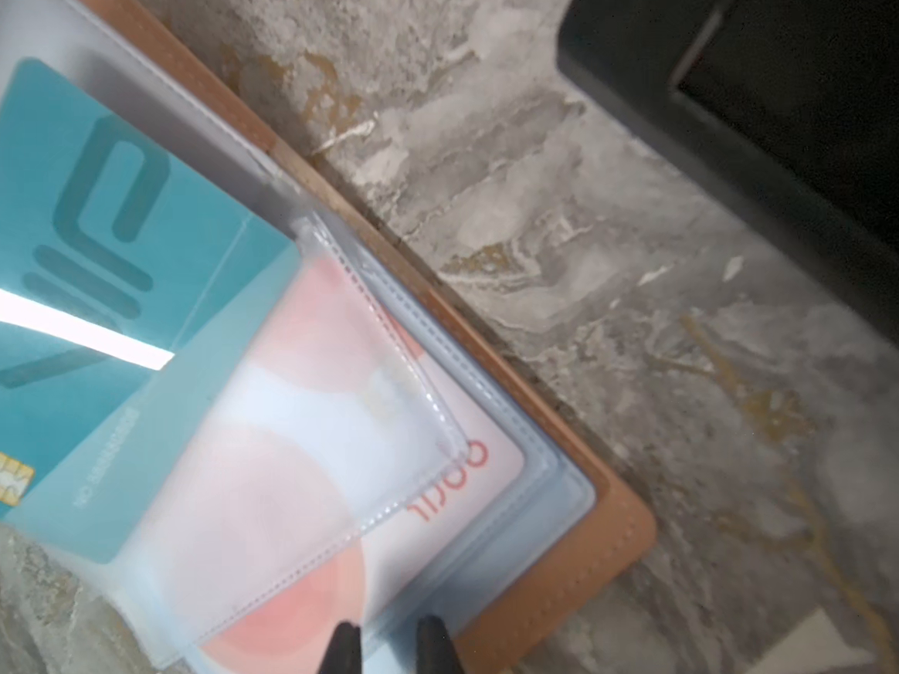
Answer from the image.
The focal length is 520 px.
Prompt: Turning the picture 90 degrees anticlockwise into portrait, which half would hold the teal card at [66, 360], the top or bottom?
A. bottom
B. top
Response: A.

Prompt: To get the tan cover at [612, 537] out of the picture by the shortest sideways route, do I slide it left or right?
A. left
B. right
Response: B.

